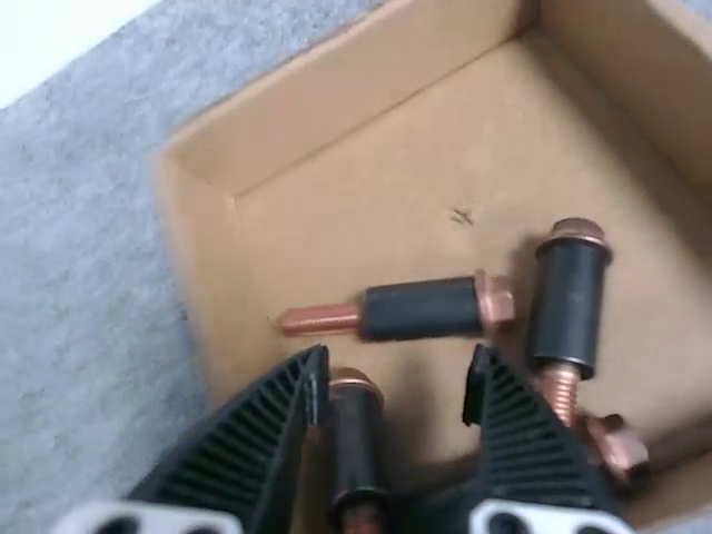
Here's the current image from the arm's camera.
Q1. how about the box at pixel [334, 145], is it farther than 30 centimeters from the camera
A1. no

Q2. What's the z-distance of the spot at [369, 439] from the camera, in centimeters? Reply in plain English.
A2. From the viewpoint of this photo, the spot at [369, 439] is 13.2 centimeters away.

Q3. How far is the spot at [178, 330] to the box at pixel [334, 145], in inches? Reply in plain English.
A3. Between the spot at [178, 330] and the box at pixel [334, 145], the distance is 3.9 inches.

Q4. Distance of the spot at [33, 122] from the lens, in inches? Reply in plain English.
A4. The distance between the lens and the spot at [33, 122] is 11.5 inches.

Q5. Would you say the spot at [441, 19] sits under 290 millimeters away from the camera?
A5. yes

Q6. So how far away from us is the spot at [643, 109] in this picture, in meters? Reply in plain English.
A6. Seen from the camera, the spot at [643, 109] lies at a depth of 0.162 meters.

